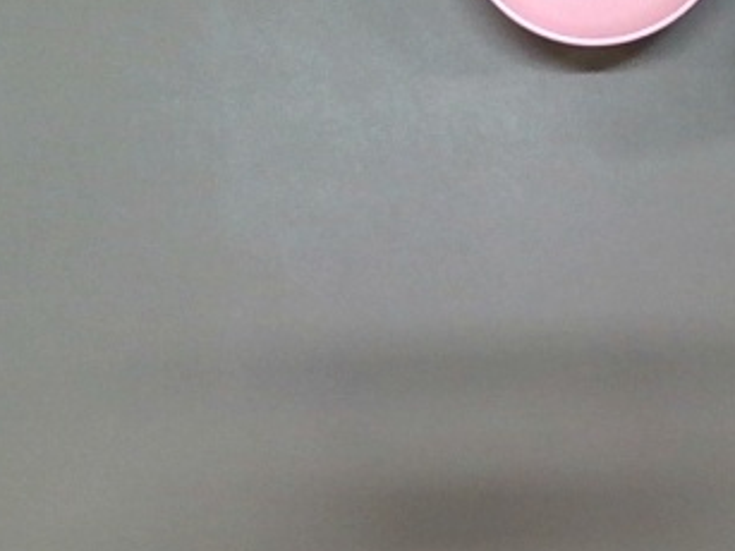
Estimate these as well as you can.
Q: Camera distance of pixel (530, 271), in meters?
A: 0.507
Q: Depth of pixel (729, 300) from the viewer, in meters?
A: 0.495
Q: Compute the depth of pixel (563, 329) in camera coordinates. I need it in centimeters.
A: 50.7
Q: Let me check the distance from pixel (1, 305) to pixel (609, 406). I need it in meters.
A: 0.347
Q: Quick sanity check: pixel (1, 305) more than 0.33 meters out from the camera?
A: yes
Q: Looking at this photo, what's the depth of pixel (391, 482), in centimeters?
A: 52.3
